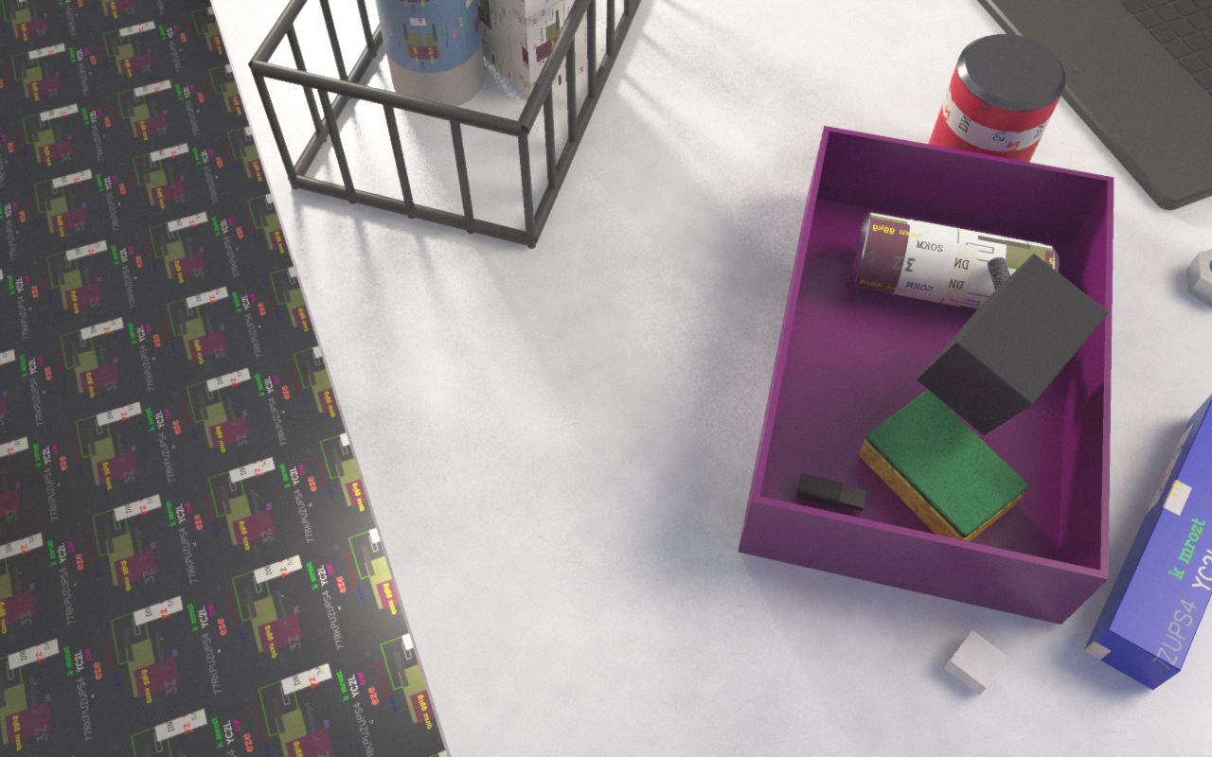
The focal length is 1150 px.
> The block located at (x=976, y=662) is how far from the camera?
Roughly 0.67 m.
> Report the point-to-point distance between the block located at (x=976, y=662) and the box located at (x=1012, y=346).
Roughly 0.19 m.
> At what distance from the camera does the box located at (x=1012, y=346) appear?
Roughly 0.64 m.
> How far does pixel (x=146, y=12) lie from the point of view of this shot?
Roughly 2.20 m.
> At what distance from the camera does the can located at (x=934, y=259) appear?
Roughly 0.78 m.
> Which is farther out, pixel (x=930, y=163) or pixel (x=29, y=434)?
Pixel (x=29, y=434).
